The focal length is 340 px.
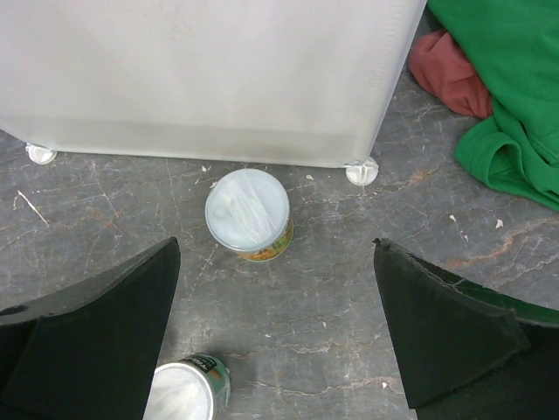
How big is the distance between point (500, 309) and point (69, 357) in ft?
0.312

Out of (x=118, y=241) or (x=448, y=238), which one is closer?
(x=448, y=238)

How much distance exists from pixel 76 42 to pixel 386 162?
0.309 meters

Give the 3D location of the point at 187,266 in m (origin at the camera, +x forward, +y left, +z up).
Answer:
(0.378, 0.102, -0.061)

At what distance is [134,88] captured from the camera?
27.2cm

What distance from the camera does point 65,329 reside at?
0.071 meters

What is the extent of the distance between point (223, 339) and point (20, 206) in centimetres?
30.5

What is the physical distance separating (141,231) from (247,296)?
0.477 feet

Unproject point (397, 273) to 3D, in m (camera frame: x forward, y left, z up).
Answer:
(0.120, -0.042, -0.022)

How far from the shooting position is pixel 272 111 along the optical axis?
0.929 feet

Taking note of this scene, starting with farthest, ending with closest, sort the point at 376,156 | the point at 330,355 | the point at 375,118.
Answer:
1. the point at 376,156
2. the point at 330,355
3. the point at 375,118

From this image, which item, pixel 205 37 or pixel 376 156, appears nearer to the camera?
pixel 205 37

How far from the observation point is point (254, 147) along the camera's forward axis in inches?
14.10

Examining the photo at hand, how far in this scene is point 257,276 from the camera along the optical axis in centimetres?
36.8

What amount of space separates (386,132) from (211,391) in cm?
32.2

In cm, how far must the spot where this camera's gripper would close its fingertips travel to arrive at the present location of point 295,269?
22.2

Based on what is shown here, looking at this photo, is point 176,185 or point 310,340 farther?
point 176,185

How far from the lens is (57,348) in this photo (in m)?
0.069

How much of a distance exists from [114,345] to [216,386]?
0.233 metres

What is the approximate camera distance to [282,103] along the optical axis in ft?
0.884

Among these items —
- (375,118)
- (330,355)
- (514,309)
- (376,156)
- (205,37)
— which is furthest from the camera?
(376,156)

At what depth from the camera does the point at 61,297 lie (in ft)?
0.281

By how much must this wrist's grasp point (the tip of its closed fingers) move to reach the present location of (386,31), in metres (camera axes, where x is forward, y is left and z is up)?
(0.037, -0.061, 0.116)

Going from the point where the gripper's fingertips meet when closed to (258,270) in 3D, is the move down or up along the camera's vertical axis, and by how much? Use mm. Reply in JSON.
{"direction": "down", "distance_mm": 48}

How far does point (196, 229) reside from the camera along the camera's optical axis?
1.274 ft

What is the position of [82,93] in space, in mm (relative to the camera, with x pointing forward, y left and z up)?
(286, 166, 100)

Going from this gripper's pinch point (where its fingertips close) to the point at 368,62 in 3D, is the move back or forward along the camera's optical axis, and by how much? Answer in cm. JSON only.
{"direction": "forward", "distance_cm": 6.4}
